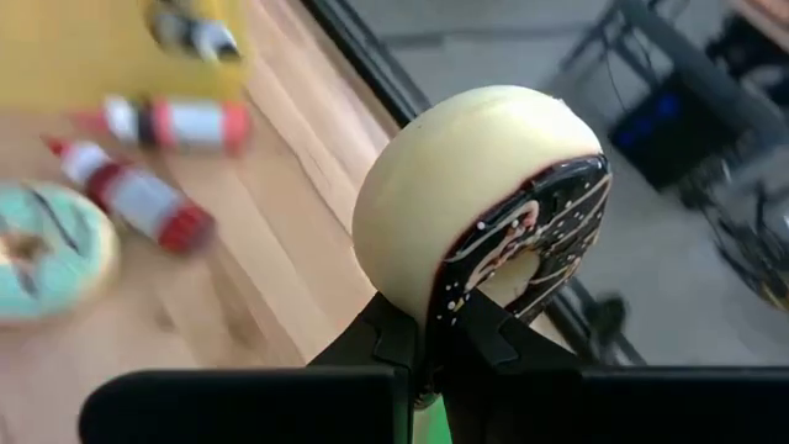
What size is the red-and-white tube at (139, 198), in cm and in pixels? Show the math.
Actual size ≈ 12.7 cm
Edges: (48, 139), (205, 242)
Apparent size = sqrt((205 - 48)^2 + (242 - 139)^2) = 188 px
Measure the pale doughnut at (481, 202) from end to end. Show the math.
Actual size ≈ 5.5 cm
Edges: (397, 305), (567, 109)
Apparent size = sqrt((567 - 397)^2 + (305 - 109)^2) = 259 px
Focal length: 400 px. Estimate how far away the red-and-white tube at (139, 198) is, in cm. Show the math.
Distance from the camera = focal length * actual size / apparent size = 400 * 12.7 / 188 = 27.0 cm
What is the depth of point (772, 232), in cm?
234.8
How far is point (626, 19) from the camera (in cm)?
236.8
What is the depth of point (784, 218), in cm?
243.3
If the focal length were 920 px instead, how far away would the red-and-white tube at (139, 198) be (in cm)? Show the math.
Distance from the camera = focal length * actual size / apparent size = 920 * 12.7 / 188 = 62.1 cm
